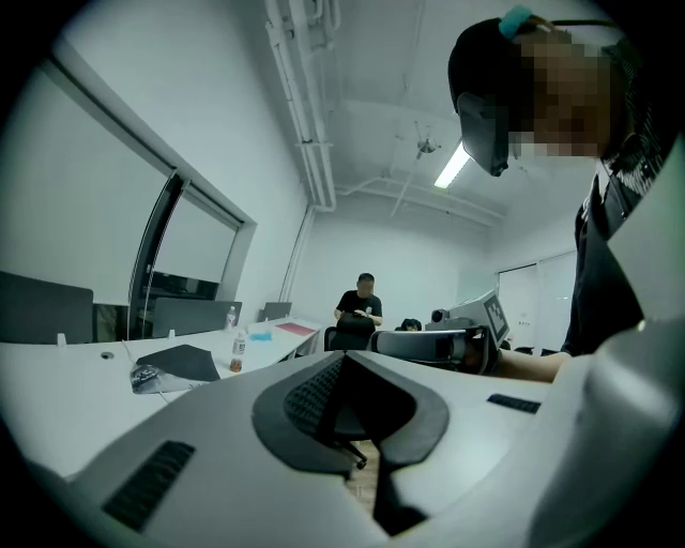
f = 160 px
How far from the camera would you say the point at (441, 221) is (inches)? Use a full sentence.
The estimated depth of the point at (441, 221) from the camera is 106.8 in.
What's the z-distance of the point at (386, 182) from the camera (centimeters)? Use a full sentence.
The camera sees the point at (386, 182) at a depth of 264.6 cm.
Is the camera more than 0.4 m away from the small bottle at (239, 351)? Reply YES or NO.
YES
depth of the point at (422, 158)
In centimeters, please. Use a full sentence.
The estimated depth of the point at (422, 158) from the camera is 197.0 cm.
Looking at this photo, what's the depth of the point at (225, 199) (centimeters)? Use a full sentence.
The range from the camera to the point at (225, 199) is 98.3 cm.
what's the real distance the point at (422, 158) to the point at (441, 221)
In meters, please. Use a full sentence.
From the point at (422, 158) to the point at (441, 221) it is 1.234 m.
